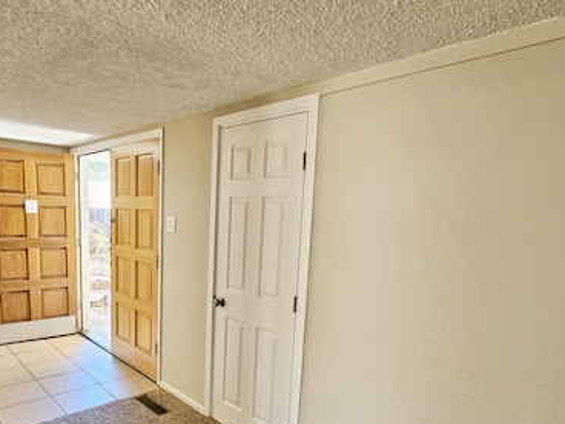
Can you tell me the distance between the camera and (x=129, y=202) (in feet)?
11.7

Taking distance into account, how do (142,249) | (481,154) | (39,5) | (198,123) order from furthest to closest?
(142,249) > (198,123) > (481,154) > (39,5)

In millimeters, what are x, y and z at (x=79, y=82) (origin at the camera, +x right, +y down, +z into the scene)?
(-1074, -664, 2181)

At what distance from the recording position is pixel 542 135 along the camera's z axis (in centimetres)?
154

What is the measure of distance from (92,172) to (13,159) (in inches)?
37.1

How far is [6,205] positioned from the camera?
3.96 m

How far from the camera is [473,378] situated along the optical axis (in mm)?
1611

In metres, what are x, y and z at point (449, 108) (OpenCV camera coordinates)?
(0.63, -0.38, 1.76)

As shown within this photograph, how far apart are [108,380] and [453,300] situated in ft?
9.36

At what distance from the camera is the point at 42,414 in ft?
8.39

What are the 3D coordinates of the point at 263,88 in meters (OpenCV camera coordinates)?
(-0.12, -0.63, 2.31)

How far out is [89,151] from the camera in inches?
161

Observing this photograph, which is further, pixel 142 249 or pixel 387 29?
pixel 142 249

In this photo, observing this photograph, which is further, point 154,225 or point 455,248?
point 154,225

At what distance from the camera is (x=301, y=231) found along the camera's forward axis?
2.20 metres

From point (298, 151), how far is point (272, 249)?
1.83ft

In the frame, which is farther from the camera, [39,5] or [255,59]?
[255,59]

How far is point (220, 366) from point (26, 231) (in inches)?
110

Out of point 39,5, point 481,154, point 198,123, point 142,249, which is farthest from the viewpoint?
point 142,249

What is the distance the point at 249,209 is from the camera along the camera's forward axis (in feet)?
8.17

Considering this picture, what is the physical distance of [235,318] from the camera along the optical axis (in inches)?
101

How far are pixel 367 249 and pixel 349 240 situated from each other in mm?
108

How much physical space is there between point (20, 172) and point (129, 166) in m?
1.42
